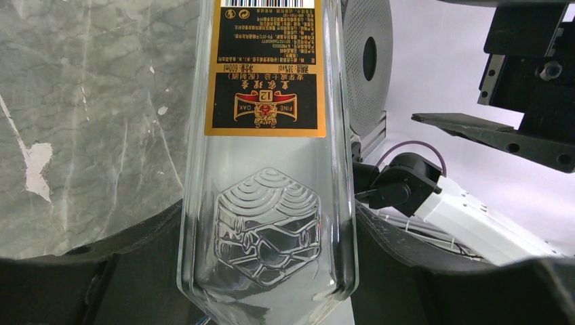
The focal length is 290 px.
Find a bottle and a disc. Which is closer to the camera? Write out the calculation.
Bottle: at (268, 257), depth ≈ 10.0 cm
Disc: at (368, 30), depth ≈ 35.3 cm
Comparison: 10.0 < 35.3
Closer: bottle
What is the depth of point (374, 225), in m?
0.10
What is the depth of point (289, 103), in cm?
11.2
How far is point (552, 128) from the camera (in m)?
0.23
